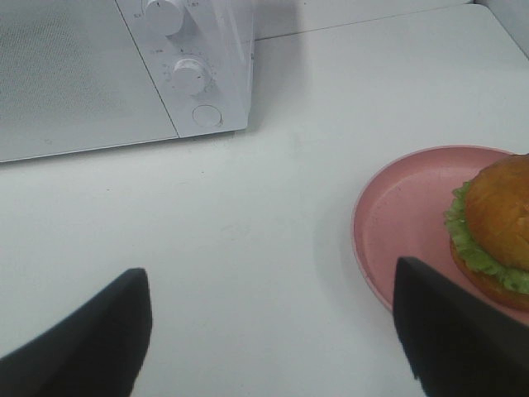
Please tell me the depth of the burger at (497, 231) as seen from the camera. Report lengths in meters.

0.298 m

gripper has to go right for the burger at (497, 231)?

yes

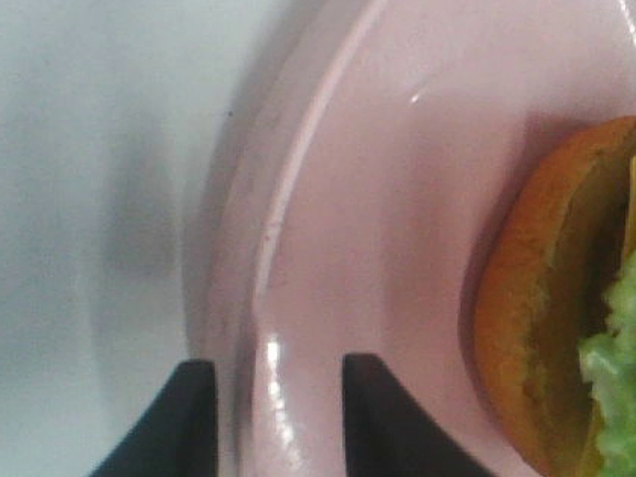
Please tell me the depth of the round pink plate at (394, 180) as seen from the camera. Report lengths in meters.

0.173 m

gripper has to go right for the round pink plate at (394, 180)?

yes

